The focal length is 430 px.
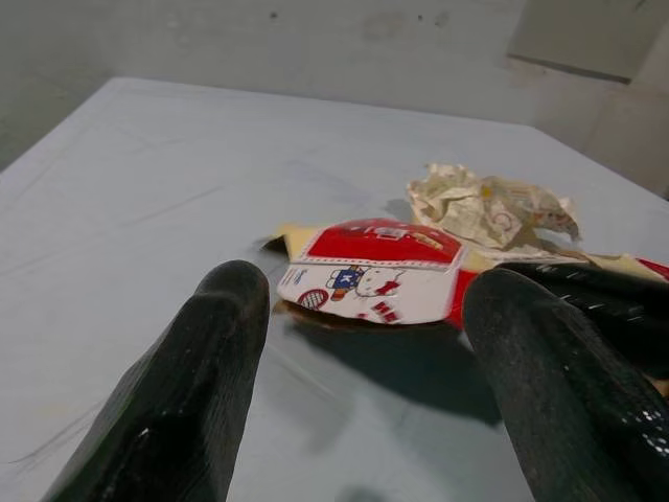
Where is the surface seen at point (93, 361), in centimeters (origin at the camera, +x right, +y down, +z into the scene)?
(-11.4, 5.1, 19.3)

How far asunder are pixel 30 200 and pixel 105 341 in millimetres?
168

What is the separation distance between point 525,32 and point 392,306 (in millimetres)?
861

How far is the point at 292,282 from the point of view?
0.238 m

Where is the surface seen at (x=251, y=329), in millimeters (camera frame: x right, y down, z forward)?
(-18, 16, 84)

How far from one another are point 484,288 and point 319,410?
0.119 m

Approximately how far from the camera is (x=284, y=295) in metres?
0.230

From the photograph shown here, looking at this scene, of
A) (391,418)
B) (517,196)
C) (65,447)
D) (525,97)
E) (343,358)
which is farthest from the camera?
(525,97)

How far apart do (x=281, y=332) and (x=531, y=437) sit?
0.168 metres

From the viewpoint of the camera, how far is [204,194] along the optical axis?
0.356 metres

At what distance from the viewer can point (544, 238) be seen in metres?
0.386

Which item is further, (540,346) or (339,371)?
(339,371)

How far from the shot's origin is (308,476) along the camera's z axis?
0.535 feet

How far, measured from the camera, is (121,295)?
23.4cm

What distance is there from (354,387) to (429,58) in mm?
807

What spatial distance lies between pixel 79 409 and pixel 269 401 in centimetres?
7.7

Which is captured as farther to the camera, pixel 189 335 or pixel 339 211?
pixel 339 211

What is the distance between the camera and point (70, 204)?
30.7 centimetres

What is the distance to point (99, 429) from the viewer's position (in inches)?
2.21

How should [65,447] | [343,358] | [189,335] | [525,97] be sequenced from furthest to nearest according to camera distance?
[525,97] → [343,358] → [65,447] → [189,335]

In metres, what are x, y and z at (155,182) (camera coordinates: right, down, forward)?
(-0.158, -0.058, 0.360)

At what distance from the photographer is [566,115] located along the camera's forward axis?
89.1 cm

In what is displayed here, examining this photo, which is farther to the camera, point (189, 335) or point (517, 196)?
point (517, 196)
